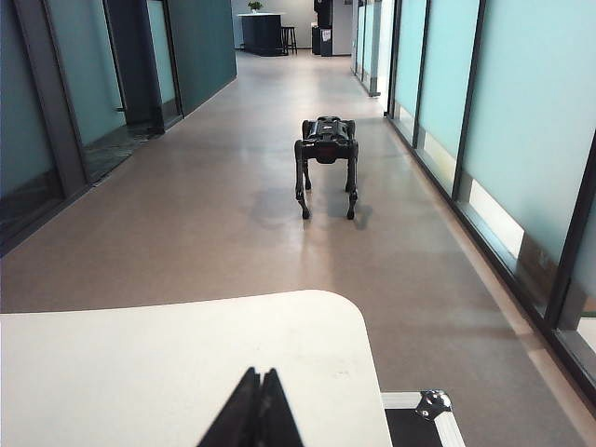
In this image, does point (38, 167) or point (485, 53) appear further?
point (38, 167)

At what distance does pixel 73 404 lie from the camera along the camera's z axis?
30.6 cm

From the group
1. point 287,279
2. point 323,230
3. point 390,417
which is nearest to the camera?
point 390,417

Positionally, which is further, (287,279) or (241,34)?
(241,34)

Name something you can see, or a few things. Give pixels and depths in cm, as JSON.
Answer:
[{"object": "robot dog", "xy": [326, 155], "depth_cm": 199.3}, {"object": "metal-cornered black case", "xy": [424, 424], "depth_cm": 56.4}]

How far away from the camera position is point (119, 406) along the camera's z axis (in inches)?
11.97

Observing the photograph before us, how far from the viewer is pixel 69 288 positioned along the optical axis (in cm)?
164.9

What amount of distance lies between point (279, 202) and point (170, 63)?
2154mm

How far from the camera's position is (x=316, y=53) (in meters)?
7.338

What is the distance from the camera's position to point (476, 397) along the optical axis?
3.888ft

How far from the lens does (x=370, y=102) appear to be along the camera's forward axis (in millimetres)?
4776

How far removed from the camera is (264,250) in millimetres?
1915

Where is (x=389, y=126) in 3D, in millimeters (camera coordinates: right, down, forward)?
(783, -871, 3845)

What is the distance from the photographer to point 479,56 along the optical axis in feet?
6.185

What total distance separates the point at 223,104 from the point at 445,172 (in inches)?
115.99

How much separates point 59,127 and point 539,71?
2.233m

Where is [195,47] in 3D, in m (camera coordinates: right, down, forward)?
(-1.097, -1.765, 4.309)

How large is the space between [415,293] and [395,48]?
8.533ft
